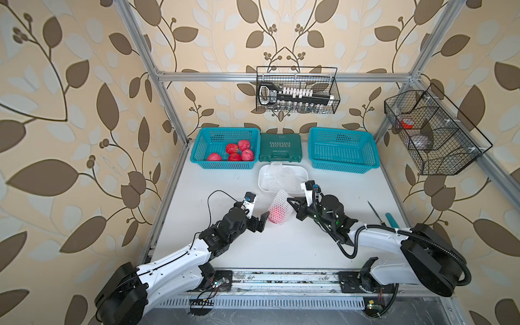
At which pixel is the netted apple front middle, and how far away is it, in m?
(231, 148), 1.120 m
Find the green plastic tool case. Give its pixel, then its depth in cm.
(273, 147), 114.0 cm
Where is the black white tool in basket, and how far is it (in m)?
(282, 98), 0.871 m
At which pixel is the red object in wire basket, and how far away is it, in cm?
(407, 123), 82.2 cm
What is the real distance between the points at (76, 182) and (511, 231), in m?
1.25
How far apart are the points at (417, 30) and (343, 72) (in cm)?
30.1
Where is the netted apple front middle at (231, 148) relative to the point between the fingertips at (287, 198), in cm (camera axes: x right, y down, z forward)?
-28.3, -22.6, 29.9
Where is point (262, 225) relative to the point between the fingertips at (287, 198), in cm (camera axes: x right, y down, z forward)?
-10.0, 8.2, -8.8
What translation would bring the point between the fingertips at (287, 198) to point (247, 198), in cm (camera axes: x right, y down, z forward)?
-15.3, -2.3, -12.2
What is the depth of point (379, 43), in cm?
83.4
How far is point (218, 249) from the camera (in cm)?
59.6
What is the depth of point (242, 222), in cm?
63.9
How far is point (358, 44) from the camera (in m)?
0.84
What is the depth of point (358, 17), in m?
0.77
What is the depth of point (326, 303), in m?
0.72
